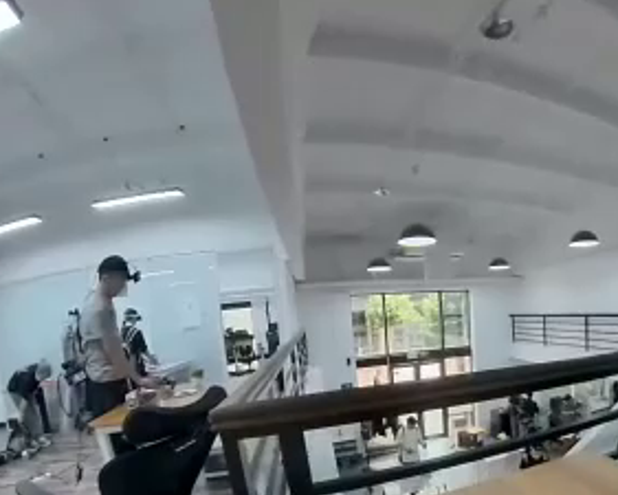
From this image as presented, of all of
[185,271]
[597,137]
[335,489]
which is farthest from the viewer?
[185,271]

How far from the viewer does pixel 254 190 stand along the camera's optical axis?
5486 millimetres

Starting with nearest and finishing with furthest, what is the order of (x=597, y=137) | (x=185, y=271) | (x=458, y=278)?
(x=597, y=137) < (x=185, y=271) < (x=458, y=278)

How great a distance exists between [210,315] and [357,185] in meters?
3.072

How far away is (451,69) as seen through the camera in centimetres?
324.7

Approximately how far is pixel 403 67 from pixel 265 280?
3.562 m

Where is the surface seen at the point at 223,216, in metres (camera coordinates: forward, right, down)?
(5.526, -1.298, -0.481)

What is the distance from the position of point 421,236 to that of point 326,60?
229.4cm

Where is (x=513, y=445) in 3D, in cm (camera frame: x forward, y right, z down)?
(71.1, 56.4, 56.1)

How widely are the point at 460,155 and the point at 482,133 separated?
46.2 cm

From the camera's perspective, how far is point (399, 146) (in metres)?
4.632

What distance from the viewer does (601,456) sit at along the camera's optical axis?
52.3 centimetres

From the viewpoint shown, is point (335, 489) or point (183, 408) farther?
point (183, 408)

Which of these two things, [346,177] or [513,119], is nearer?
[513,119]

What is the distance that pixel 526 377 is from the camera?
0.730 metres

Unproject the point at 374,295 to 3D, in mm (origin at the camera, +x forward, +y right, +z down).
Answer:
(7362, 1417, 1040)

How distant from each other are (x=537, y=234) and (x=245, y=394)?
25.013 ft

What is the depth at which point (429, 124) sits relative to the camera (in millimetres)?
4299

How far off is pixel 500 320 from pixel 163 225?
6937 millimetres

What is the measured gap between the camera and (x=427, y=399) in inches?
28.37

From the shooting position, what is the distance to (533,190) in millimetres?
5208

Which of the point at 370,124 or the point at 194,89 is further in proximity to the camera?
the point at 370,124

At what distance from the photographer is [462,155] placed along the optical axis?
4630mm
